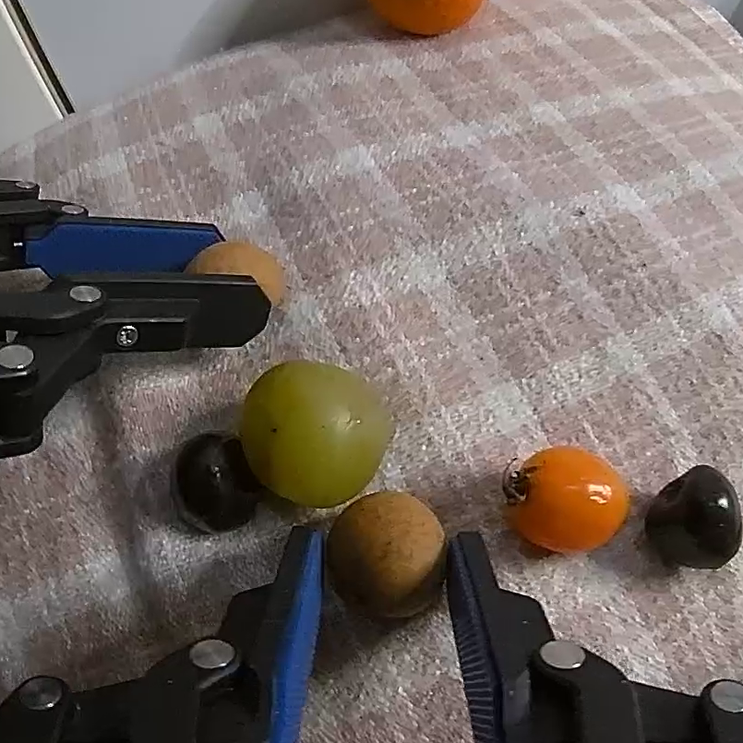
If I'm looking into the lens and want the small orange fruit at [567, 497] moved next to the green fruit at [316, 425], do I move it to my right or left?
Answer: right
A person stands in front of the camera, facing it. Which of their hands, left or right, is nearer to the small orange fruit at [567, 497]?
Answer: left
